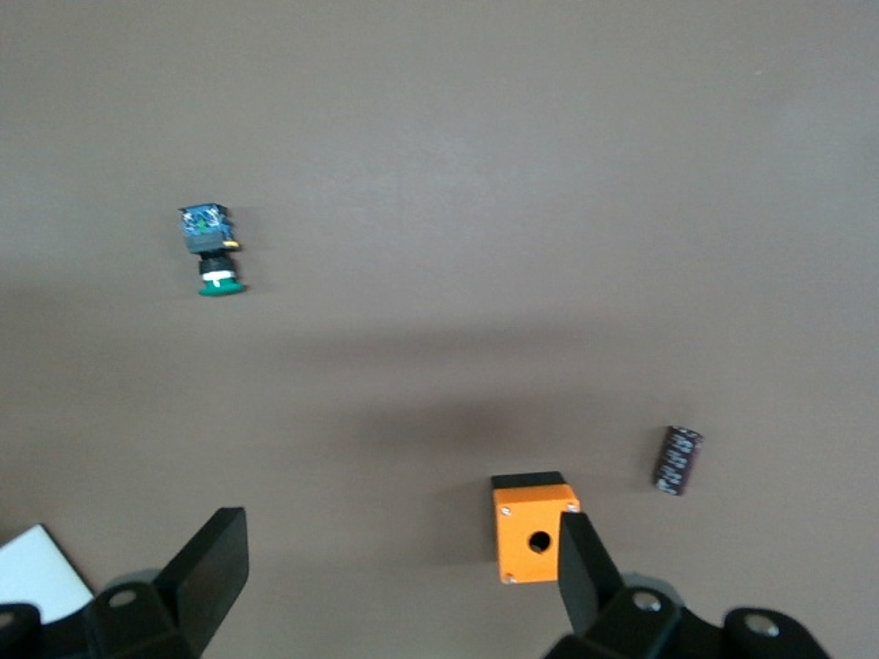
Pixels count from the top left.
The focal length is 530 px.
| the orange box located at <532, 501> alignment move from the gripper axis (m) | right 0.093; down 0.128 |
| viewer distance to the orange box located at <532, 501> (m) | 0.475 |
